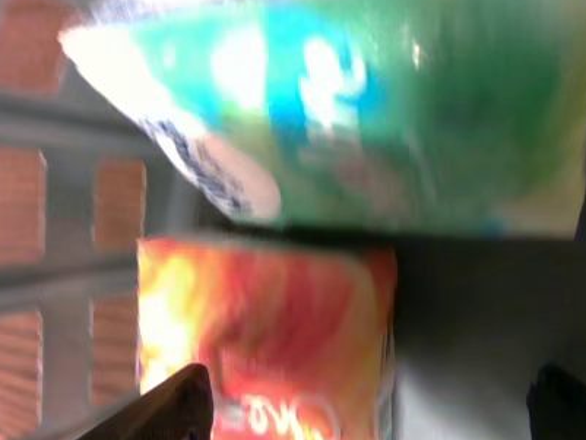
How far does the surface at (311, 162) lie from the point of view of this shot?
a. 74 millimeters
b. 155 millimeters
a.
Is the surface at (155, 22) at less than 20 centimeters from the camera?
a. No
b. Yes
b.
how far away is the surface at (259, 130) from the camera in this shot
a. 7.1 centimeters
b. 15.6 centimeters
a.
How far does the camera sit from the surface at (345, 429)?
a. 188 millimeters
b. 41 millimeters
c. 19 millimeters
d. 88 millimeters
d.
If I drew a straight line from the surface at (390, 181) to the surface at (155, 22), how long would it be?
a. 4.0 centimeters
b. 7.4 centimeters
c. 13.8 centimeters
a.
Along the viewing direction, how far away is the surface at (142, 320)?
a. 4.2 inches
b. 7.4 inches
a.
